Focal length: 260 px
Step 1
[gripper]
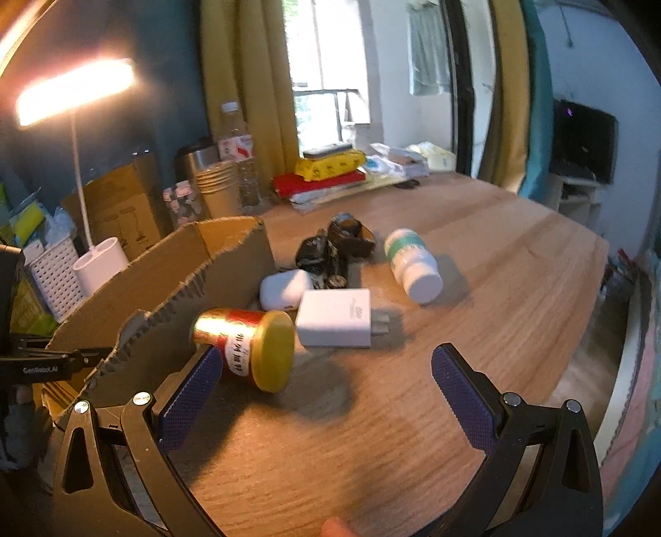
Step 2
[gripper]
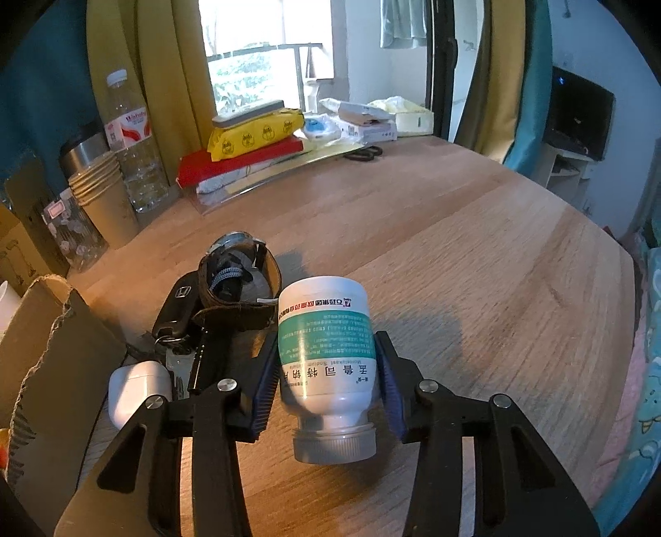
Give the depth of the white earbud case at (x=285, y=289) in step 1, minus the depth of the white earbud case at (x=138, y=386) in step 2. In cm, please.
12.9 cm
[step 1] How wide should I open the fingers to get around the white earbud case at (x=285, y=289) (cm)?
5.2 cm
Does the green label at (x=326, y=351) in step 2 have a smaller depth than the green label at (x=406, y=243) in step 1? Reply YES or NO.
YES
